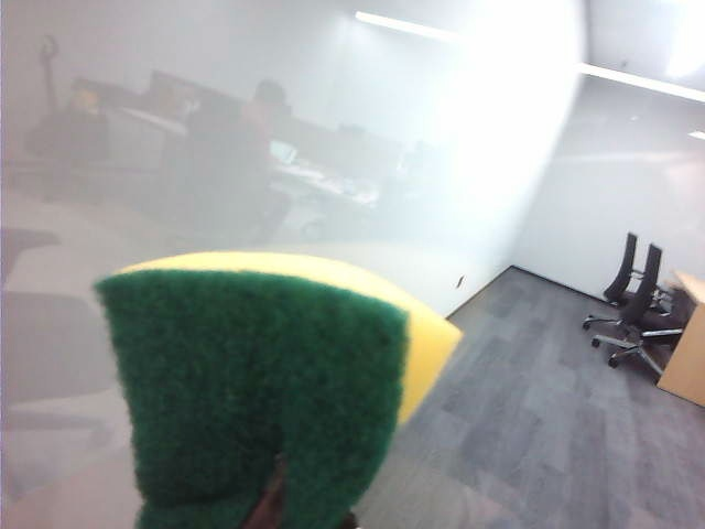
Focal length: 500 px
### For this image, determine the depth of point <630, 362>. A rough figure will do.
Roughly 390 cm from the viewpoint.

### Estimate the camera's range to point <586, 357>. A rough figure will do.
Approximately 373 cm.

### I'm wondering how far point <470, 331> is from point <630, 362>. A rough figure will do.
Roughly 138 cm in a straight line.

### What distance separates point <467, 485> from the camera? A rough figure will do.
Approximately 197 cm.

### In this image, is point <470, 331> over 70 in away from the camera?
Yes

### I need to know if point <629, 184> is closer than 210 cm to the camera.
No

